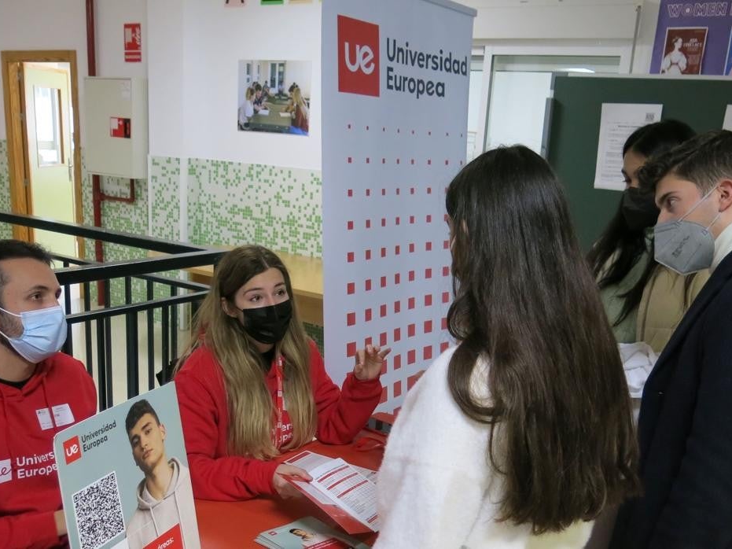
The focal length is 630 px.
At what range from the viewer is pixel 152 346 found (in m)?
2.96

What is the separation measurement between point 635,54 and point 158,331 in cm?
419

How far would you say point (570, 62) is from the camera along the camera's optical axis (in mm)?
3795

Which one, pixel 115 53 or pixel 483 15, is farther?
pixel 115 53

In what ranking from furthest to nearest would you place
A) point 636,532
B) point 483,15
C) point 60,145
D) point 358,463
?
1. point 60,145
2. point 483,15
3. point 358,463
4. point 636,532

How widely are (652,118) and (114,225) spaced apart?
15.3 ft

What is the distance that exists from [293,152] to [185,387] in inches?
130

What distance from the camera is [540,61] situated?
3.88m

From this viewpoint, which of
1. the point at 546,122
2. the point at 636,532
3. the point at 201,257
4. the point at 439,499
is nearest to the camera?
the point at 439,499

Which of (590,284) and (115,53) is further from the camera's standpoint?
(115,53)

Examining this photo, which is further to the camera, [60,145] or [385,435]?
[60,145]

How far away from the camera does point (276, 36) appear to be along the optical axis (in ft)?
15.0

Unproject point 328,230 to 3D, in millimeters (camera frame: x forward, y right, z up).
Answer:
(1754, -104, 124)

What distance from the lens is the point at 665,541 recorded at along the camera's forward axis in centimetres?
127

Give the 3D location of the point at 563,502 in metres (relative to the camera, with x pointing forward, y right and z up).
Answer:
(0.96, 0.30, -0.35)

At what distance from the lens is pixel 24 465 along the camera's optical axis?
4.73 ft

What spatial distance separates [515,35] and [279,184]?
1981mm

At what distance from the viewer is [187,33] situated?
16.1 feet

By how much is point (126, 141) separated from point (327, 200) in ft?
13.4

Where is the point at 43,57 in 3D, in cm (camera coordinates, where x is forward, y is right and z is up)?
(583, -295, 198)

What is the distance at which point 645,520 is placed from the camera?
1.36 metres

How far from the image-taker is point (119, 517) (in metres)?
1.07

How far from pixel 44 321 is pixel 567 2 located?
331cm
